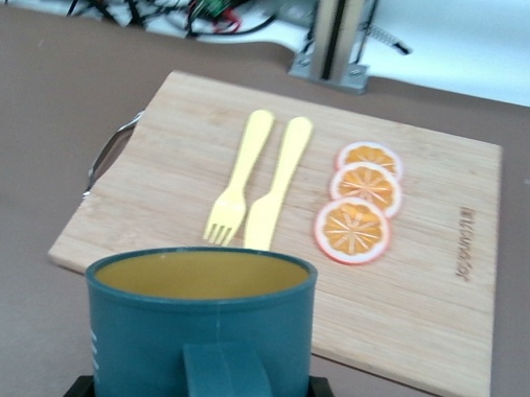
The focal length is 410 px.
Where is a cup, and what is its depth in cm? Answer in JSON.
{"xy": [202, 327], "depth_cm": 10.5}
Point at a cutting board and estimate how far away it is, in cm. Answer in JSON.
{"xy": [407, 317], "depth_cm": 28.5}
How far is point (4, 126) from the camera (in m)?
0.413
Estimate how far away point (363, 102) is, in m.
0.417
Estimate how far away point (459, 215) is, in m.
0.327
